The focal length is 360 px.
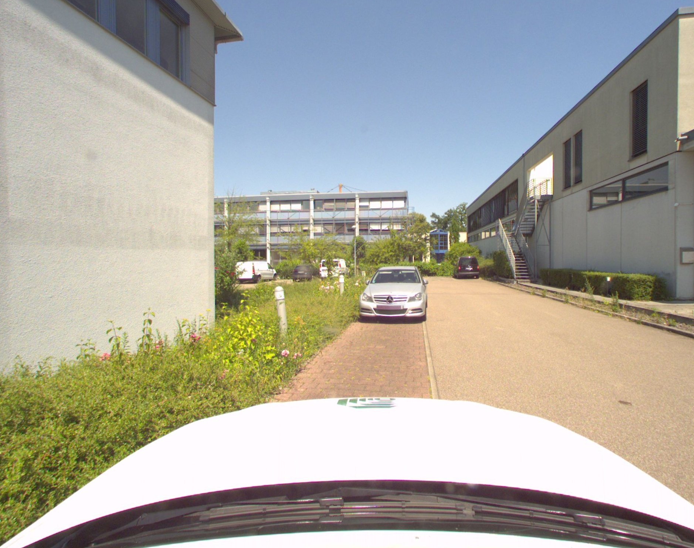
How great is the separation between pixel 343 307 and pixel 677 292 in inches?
427

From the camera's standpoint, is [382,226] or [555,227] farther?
[382,226]

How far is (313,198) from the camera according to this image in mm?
46680

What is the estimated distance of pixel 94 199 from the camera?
23.7 feet

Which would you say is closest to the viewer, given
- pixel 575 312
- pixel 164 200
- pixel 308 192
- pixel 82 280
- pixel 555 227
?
pixel 82 280

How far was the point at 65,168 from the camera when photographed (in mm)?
6737

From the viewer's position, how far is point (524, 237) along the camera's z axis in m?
23.0

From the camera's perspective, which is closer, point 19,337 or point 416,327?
point 19,337

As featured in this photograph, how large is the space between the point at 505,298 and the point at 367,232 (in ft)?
125

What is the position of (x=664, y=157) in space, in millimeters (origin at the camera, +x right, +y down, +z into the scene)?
(10685, -3864, 11476)

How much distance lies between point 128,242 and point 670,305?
14.5 meters

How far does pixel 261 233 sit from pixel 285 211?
429cm

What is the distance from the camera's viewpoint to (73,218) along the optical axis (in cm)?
685

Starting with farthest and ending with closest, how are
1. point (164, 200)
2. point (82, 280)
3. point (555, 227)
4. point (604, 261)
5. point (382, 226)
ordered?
1. point (382, 226)
2. point (555, 227)
3. point (604, 261)
4. point (164, 200)
5. point (82, 280)

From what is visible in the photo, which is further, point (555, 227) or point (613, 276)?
point (555, 227)

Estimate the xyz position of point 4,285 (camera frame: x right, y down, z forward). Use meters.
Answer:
(-5.31, 0.17, 5.83)

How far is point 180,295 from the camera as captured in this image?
9.69m

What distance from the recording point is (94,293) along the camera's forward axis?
7.30m

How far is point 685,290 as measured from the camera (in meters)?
11.0

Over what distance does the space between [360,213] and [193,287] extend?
3714 centimetres

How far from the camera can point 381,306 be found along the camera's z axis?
920 centimetres

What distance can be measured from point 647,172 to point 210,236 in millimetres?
15291

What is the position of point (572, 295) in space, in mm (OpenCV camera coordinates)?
(8475, 795, 13158)
